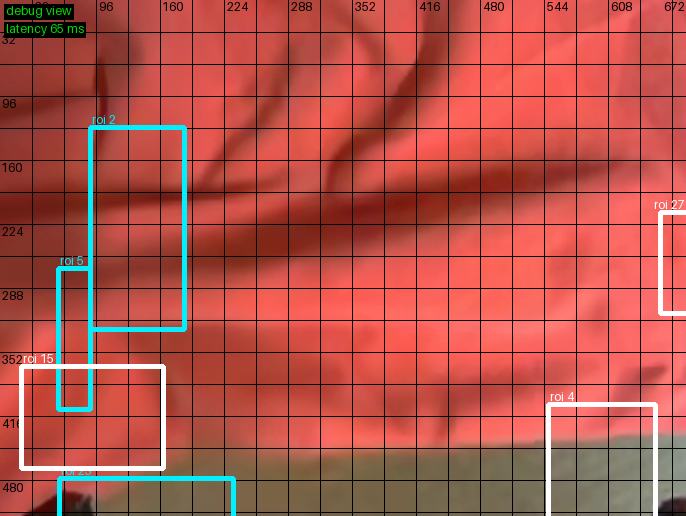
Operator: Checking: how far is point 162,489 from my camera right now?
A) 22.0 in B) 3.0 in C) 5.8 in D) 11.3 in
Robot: D
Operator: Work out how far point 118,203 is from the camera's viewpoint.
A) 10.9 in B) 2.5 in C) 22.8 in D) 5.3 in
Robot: A
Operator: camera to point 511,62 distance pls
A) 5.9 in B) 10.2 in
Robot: B
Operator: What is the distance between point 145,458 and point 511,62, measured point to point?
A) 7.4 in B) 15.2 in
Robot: A
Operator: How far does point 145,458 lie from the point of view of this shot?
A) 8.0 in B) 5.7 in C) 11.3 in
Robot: C
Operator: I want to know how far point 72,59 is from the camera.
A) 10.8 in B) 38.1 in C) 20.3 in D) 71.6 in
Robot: A
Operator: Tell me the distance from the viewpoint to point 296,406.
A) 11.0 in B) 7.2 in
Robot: A
